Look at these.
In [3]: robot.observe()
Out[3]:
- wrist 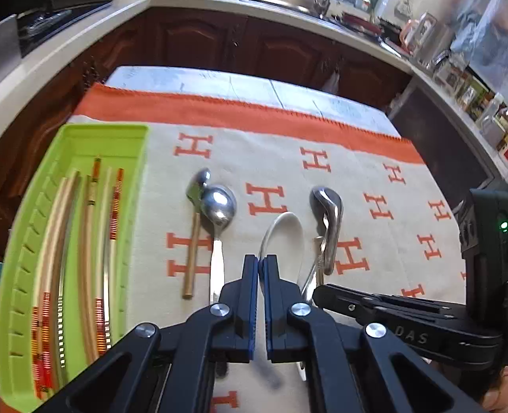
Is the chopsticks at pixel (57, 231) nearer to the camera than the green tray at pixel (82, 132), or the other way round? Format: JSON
{"value": "chopsticks"}
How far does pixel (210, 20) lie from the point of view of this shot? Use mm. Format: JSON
{"value_mm": 640}
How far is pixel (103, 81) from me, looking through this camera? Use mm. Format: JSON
{"value_mm": 463}
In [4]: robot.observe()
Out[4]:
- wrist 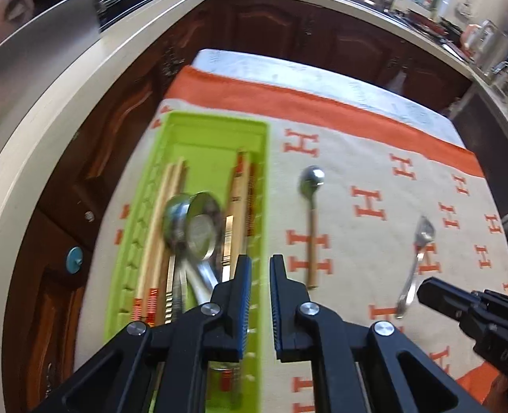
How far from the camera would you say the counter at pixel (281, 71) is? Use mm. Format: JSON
{"value_mm": 414}
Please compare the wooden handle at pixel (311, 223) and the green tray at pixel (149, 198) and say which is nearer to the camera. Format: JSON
{"value": "green tray"}
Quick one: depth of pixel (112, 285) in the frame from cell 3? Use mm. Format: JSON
{"value_mm": 180}
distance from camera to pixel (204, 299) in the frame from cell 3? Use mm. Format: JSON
{"value_mm": 203}
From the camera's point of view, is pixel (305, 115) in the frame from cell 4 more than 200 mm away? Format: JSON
{"value": true}
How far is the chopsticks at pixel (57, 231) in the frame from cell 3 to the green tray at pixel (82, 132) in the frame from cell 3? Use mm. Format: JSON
{"value_mm": 120}
